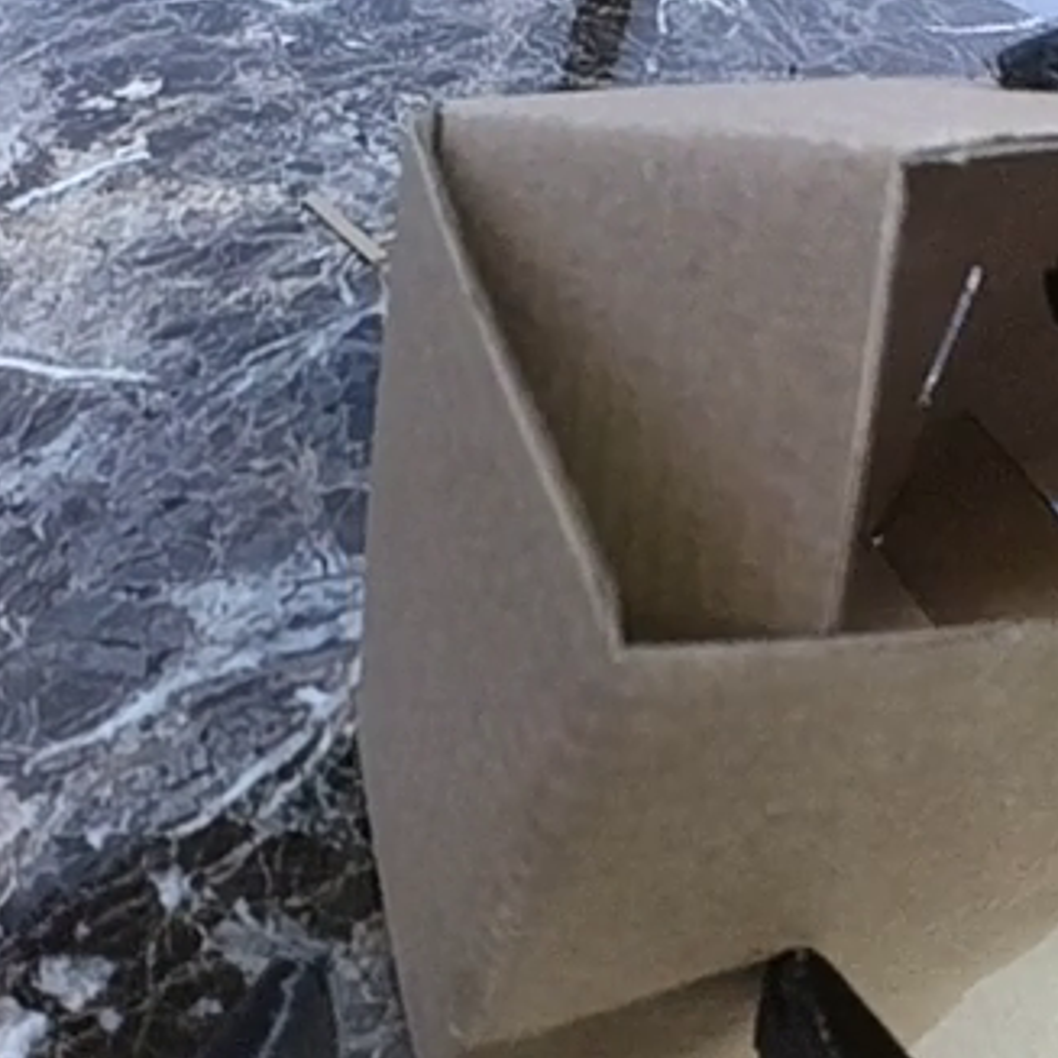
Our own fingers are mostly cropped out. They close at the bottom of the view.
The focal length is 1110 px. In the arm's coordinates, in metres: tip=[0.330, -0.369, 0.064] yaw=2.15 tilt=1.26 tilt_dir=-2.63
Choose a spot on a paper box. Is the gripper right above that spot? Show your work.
Paper box: pixel (749, 658)
Spot straight below the gripper: (559, 1010)
Gap right in the image ≈ 0.001 m
Gap up in the image ≈ 0.004 m
Image right, in the arm's axes = (cos(yaw), sin(yaw)) = (cos(2.15), sin(2.15)) = (-0.547, 0.837)
Image up, in the arm's axes = (-sin(yaw), cos(yaw)) = (-0.837, -0.547)
Move = gap right * image right + gap up * image up = 0.001 * (-0.547, 0.837) + 0.004 * (-0.837, -0.547) = (-0.004, -0.001) m
Goal = tip + move = (0.330, -0.369) + (-0.004, -0.001) = (0.326, -0.370) m
Length of the move = sqrt((-0.004)^2 + (-0.001)^2) = 0.004 m
Lined up (within 0.02 m)? 0.004 < 0.02, so yes
